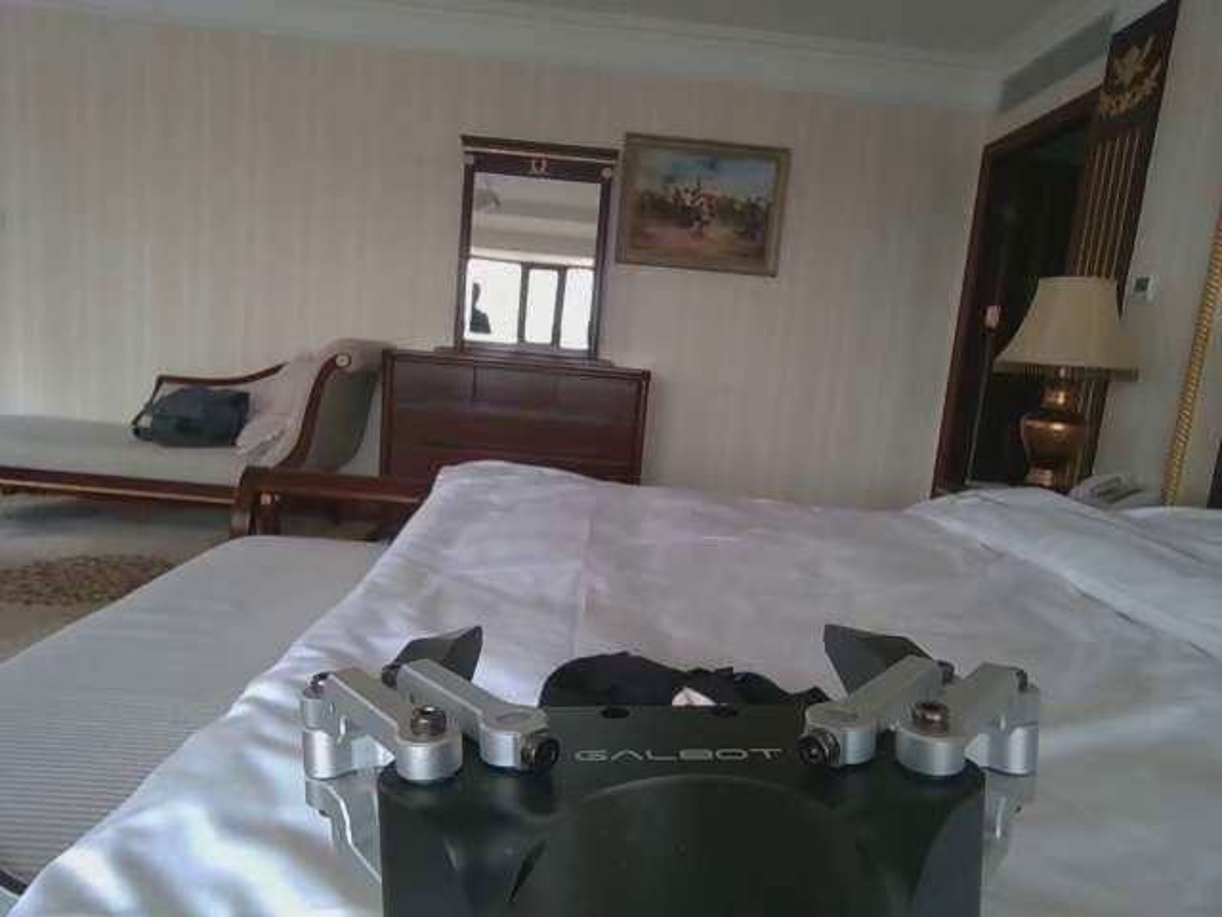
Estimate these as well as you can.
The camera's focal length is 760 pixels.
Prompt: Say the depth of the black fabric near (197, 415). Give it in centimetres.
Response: 318.8cm

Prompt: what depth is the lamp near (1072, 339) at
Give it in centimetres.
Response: 242.1cm

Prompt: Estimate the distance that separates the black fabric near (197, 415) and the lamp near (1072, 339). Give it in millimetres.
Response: 3353mm

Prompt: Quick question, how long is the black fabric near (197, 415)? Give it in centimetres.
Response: 49.6cm

